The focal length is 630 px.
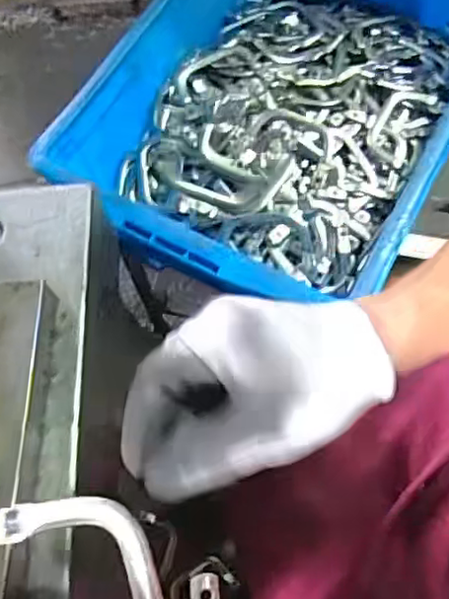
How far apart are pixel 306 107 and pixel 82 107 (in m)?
0.25

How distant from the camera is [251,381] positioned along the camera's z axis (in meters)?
0.27

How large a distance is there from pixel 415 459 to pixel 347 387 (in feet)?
0.89

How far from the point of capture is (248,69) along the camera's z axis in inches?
28.19

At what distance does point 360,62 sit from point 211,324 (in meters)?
0.56

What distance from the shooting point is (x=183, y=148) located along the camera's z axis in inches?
27.73

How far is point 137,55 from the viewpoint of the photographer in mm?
657

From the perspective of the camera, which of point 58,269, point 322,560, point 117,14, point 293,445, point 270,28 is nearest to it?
point 293,445

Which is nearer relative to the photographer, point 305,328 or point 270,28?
point 305,328

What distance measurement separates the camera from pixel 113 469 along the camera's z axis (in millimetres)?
620

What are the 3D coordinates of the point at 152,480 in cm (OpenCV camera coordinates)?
(-3.0, 7.6, 27.9)

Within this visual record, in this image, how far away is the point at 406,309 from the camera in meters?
0.30

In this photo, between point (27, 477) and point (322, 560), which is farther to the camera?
point (322, 560)

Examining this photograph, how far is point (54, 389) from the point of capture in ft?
1.40

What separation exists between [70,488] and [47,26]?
1575mm

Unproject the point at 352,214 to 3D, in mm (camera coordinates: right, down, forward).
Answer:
(140, -93, 665)

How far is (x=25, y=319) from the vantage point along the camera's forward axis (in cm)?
41.9

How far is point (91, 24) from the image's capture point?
166.0 centimetres

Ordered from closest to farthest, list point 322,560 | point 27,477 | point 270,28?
point 27,477, point 322,560, point 270,28

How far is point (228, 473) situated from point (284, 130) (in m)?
0.48

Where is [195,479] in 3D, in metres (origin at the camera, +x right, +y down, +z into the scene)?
(-0.011, 0.076, 0.276)

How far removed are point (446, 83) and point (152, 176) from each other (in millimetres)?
365

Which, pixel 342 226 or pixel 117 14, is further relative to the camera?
pixel 117 14
